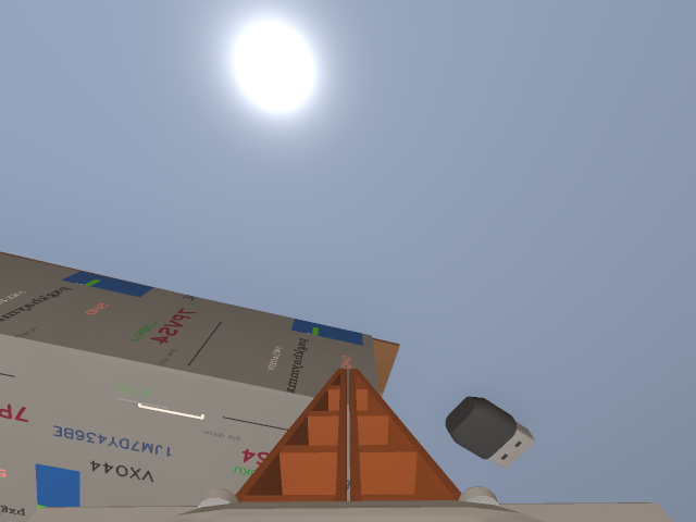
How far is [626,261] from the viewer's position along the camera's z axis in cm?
13.1

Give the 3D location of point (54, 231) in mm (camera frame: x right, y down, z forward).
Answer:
(-111, -11, 128)

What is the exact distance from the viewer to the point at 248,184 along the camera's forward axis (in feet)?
0.401

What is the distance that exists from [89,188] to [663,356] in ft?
0.789

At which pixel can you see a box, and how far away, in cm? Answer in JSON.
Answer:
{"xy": [147, 389], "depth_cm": 9.5}

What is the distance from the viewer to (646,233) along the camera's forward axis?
12.8cm

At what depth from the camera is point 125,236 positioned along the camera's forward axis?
12.8 cm

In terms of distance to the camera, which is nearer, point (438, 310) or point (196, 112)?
point (196, 112)

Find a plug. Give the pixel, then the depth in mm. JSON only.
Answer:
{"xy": [488, 431], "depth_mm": 142}

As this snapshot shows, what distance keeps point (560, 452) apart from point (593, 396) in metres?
0.034

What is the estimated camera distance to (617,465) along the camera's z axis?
0.163 m

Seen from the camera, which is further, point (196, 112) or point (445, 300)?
point (445, 300)

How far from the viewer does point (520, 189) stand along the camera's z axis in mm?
123

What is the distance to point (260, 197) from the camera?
0.406 feet

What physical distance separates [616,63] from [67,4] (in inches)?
6.94

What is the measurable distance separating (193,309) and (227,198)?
4.3 centimetres

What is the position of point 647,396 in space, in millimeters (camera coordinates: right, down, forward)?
(134, 61, 151)

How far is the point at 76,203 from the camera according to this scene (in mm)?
124
